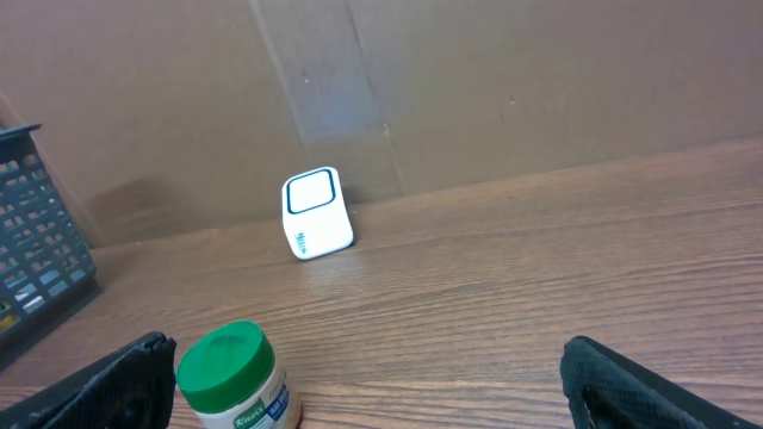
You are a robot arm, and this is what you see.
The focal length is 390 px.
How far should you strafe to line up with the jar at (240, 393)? 0.093 metres left
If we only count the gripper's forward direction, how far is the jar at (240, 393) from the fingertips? 0.111 metres
